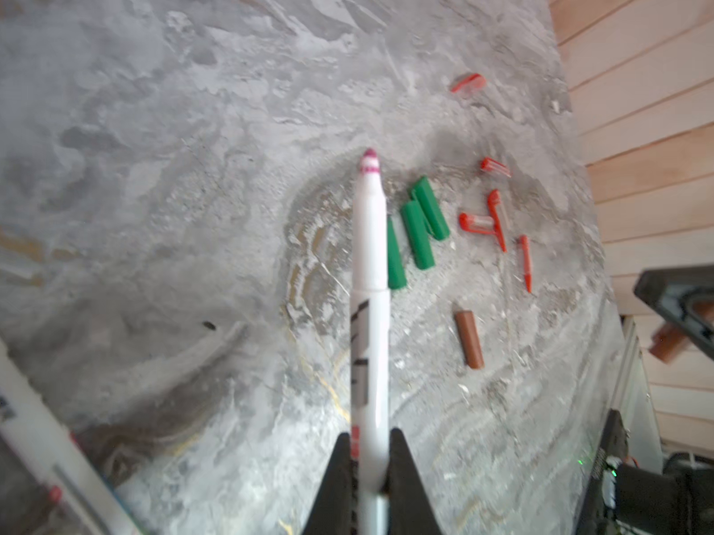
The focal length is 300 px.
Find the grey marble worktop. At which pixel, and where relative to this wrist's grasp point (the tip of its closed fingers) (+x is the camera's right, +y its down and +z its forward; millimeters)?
(134, 184), offset (-83, -80, 17)

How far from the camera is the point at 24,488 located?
8.8 centimetres

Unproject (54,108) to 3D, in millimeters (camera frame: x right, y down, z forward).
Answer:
(-96, -47, 101)

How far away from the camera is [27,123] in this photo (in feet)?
0.318

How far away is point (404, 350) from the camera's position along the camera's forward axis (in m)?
0.180

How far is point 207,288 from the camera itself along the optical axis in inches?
4.77

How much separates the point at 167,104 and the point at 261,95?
4.0 cm

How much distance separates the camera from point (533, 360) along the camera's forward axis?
280mm

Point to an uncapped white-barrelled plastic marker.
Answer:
(369, 278)

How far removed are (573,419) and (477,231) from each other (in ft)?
0.831

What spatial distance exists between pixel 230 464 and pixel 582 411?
397 mm

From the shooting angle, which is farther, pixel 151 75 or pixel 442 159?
pixel 442 159

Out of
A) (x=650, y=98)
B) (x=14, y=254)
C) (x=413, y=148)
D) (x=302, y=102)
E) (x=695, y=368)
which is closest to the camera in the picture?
(x=14, y=254)

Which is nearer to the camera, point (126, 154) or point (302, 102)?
point (126, 154)

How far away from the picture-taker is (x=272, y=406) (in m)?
0.131

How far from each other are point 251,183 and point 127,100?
4.7cm

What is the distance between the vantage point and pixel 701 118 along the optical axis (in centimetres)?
38.1

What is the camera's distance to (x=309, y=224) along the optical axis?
0.150m

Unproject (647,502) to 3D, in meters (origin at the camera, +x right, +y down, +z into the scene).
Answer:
(0.320, 0.241, 0.310)
